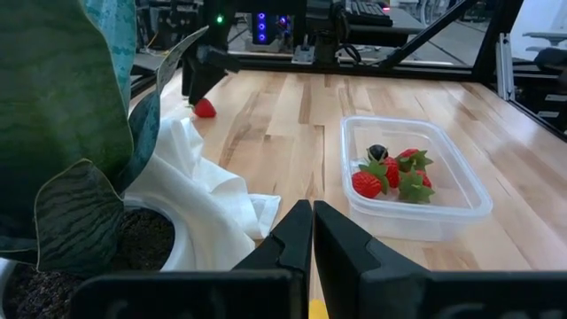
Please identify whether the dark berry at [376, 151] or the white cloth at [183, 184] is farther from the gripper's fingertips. The dark berry
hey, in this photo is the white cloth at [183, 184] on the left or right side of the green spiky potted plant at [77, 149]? Right
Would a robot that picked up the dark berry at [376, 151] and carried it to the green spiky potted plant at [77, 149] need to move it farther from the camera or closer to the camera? Closer
